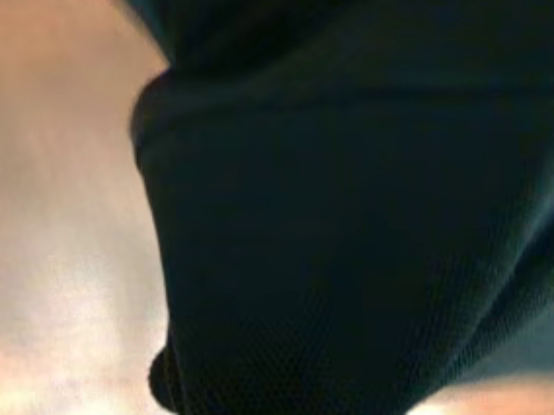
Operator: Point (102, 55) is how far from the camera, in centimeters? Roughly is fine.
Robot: 31 centimeters
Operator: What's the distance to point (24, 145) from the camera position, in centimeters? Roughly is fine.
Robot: 32 centimeters
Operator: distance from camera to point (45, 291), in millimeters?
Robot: 336 millimeters
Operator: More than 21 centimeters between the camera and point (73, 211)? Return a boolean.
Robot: True
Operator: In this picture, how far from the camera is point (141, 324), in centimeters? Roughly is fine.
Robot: 35 centimeters
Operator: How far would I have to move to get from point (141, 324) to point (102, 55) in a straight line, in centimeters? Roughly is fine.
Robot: 15 centimeters
